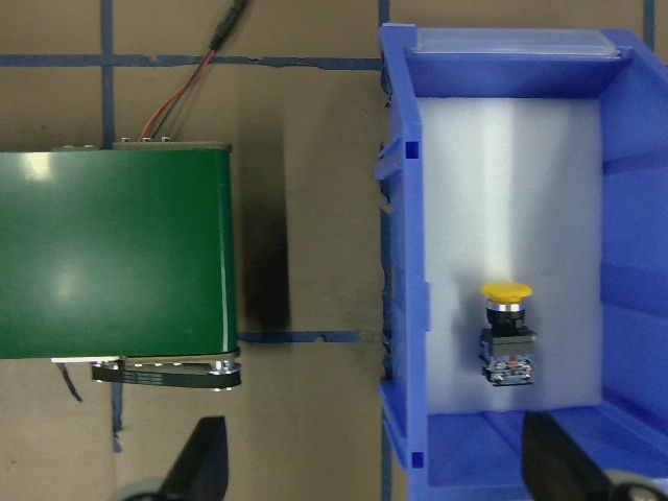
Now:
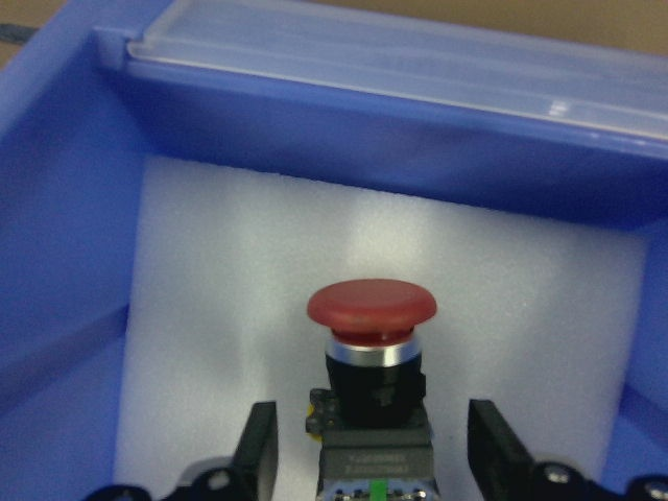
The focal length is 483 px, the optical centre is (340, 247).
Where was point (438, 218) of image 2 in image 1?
[514, 109]
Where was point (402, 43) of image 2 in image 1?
[498, 39]
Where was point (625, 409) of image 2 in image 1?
[603, 175]
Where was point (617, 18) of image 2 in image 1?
[568, 22]
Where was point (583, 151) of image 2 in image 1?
[570, 67]
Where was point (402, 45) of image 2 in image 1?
[499, 39]
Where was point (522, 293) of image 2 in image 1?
[552, 136]
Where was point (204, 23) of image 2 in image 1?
[431, 39]
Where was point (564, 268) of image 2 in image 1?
[567, 123]
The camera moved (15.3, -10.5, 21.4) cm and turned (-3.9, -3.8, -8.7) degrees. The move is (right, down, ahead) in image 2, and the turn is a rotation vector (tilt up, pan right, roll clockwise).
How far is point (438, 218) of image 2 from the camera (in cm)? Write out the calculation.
Same point in image 1: (514, 109)
Lens distortion: small
Without the rotation = (514, 109) rotated by (3.9, 3.8, 8.7) degrees = (578, 100)
Disparity in x = 578 − 438 = 140 px
Pixels from centre = 578 − 340 = 238 px
Depth = (focal length × move right − pixels from centre × move ahead) ÷ disparity = (483 × 15.3 − 238 × 21.4) ÷ 140 = (7389.9 − 5093.2) ÷ 140 = 2296.7 ÷ 140 = 16.4 cm
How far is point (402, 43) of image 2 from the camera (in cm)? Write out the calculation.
Same point in image 1: (498, 39)
Lens distortion: small
Without the rotation = (498, 39) rotated by (3.9, 3.8, 8.7) degrees = (574, 23)
Disparity in x = 574 − 402 = 172 px
Pixels from centre = 574 − 340 = 234 px
Depth = (focal length × move right − pixels from centre × move ahead) ÷ disparity = (483 × 15.3 − 234 × 21.4) ÷ 172 = (7389.9 − 5007.6) ÷ 172 = 2382.3 ÷ 172 = 13.9 cm
